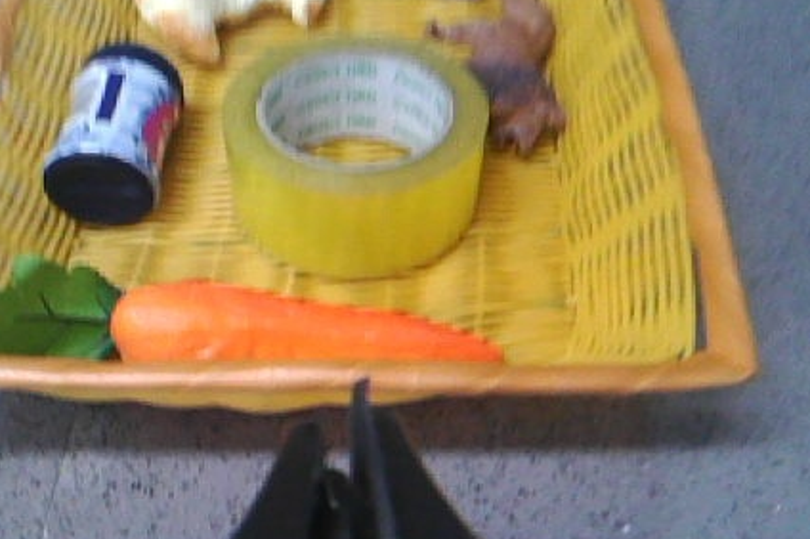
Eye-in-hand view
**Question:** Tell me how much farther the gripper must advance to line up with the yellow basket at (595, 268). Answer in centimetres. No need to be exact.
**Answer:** about 25 centimetres

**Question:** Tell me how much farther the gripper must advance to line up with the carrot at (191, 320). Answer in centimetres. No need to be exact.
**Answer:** about 20 centimetres

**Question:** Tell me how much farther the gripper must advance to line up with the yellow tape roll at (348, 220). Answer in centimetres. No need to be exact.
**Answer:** about 24 centimetres

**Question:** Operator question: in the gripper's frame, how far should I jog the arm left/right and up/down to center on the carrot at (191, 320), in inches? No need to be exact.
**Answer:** left by 2 inches / down by 3 inches

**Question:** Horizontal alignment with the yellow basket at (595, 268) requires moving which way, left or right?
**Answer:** right

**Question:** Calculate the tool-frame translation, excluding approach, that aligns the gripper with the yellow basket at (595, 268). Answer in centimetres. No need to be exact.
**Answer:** right by 10 centimetres / down by 7 centimetres

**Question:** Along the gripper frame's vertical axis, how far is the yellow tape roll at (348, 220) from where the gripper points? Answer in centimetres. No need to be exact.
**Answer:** down by 5 centimetres

